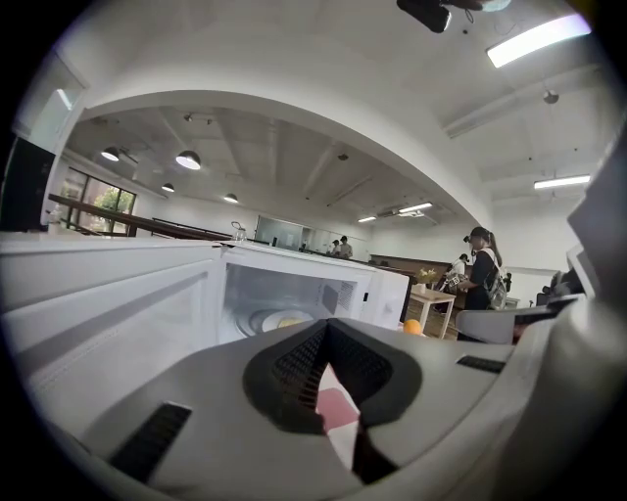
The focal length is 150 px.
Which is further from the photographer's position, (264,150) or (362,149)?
(264,150)

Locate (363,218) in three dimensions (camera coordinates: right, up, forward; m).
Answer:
(1.449, 0.995, 5.031)

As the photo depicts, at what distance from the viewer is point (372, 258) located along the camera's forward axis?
194.60 inches

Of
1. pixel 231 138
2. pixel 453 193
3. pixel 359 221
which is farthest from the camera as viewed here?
pixel 359 221

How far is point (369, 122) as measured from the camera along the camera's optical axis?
1183 mm

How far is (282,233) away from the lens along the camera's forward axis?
15.824 feet

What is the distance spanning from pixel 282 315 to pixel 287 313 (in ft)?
0.07

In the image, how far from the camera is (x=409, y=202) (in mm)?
3938

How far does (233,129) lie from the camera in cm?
225.1

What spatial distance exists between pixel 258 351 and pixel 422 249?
16.809 ft

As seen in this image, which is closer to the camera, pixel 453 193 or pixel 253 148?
pixel 453 193

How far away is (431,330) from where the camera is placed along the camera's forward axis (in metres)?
2.13

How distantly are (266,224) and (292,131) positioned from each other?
302.9 cm

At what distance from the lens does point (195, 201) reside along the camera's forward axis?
12.809 feet

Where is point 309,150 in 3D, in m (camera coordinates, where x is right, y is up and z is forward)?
(-0.290, 2.080, 2.832)

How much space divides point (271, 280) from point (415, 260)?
4.75m

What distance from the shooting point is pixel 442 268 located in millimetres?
3450

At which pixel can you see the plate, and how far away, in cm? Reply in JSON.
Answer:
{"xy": [279, 318], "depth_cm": 37.5}
